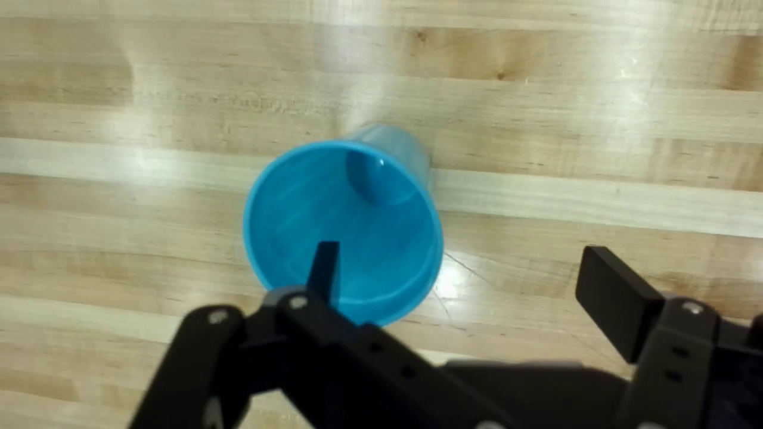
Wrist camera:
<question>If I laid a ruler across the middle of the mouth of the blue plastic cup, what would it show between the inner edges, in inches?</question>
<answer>Approx. 3 inches</answer>
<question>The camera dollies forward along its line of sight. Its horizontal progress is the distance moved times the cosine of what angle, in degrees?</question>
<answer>Approx. 68 degrees</answer>
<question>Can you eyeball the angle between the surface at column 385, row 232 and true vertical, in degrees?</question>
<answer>Approx. 4 degrees</answer>
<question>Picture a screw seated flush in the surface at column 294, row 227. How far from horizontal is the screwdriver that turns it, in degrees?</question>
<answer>Approx. 5 degrees</answer>
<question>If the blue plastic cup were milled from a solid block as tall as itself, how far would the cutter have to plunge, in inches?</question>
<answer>Approx. 4 inches</answer>
